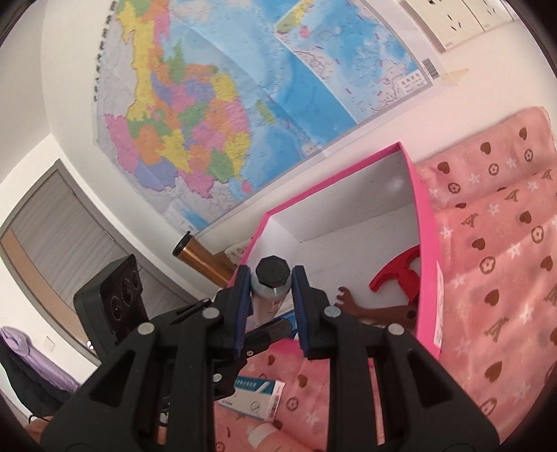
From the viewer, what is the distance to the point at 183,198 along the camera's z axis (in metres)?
0.620

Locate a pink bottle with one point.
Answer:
[265,435]

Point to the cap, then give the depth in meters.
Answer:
(272, 270), 0.113 meters

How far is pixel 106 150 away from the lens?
2.145ft

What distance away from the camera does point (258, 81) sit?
28.1cm

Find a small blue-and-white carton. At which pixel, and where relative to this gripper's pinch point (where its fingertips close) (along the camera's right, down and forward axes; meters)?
(254,396), offset (-0.023, 0.215, 0.093)

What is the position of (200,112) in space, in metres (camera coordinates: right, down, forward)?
(-0.136, -0.207, 0.365)

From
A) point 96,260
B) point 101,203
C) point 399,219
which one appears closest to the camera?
point 399,219

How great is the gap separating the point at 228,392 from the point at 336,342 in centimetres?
8.9

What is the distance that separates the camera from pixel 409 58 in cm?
16.7

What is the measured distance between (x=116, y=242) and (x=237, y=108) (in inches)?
55.78

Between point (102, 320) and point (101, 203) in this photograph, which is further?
point (101, 203)

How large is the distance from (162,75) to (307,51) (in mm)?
302

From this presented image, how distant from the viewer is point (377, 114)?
0.245 m

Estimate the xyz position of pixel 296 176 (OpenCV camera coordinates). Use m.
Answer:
(0.048, -0.076, 0.389)

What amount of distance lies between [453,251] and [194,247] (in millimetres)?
581

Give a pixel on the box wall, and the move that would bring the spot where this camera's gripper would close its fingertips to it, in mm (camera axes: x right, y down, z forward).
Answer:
(426,278), offset (110, 6, -12)

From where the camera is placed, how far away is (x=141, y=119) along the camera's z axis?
0.447 meters

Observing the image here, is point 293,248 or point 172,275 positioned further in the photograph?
point 172,275

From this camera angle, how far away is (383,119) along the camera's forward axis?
0.246 metres

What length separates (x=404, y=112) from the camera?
0.224 metres
